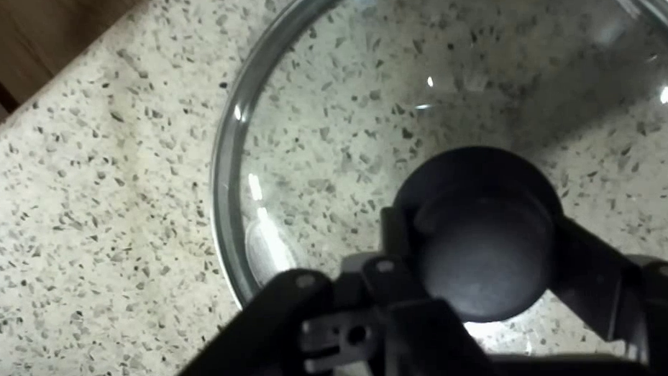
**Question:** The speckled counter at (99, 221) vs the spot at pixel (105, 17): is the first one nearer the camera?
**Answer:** yes

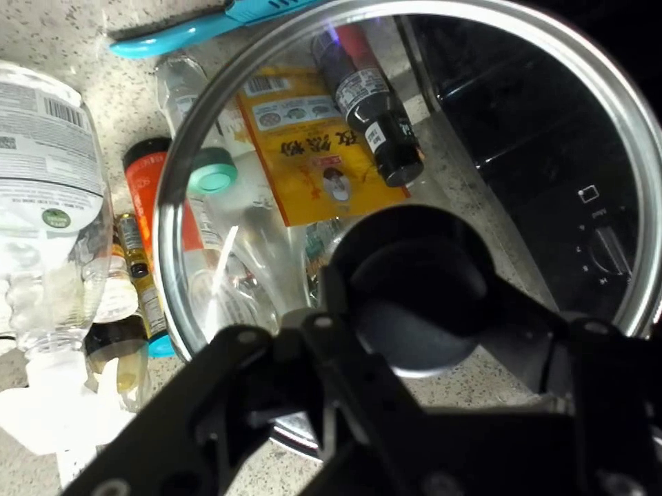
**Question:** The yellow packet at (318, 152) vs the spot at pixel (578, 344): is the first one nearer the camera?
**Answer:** no

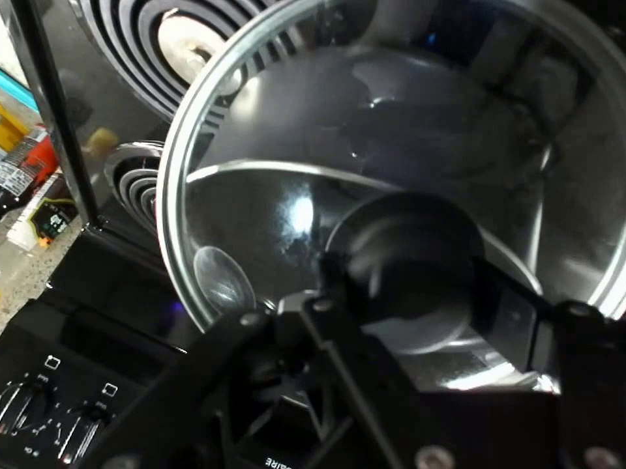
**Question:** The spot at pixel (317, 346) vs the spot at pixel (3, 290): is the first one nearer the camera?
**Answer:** yes

